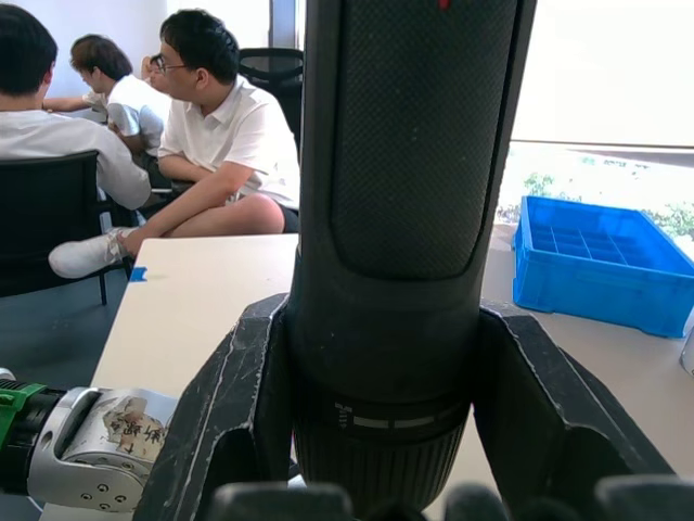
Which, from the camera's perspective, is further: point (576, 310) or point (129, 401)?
point (576, 310)

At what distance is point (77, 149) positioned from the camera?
108.2 centimetres

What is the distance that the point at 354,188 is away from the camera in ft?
0.20

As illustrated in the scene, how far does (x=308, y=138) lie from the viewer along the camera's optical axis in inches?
2.49

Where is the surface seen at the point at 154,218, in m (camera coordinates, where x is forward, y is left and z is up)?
(1.174, 0.541, 0.113)

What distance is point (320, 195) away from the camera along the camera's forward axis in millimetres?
63

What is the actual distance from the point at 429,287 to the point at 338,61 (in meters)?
0.04

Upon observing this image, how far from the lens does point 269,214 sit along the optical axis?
3.754 feet

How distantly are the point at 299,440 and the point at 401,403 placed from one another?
0.085 feet

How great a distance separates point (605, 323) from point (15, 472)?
58.2 centimetres

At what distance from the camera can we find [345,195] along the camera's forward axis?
6.1cm

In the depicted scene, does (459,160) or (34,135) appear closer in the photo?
(459,160)

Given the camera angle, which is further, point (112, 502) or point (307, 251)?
point (112, 502)

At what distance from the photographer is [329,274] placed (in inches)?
2.62

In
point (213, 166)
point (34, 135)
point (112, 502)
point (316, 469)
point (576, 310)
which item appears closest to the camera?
point (316, 469)

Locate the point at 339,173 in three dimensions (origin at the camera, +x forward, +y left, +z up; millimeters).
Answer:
(61, 1, 12)

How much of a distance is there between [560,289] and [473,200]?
521 mm

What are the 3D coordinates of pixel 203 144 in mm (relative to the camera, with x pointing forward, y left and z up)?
(1338, 461, 362)

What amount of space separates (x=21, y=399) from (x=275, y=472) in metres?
0.24

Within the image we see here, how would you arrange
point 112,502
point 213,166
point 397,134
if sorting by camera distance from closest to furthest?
point 397,134
point 112,502
point 213,166

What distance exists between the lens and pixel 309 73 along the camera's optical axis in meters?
0.06

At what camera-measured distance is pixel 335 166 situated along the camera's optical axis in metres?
0.06

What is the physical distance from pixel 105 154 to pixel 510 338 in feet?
4.27
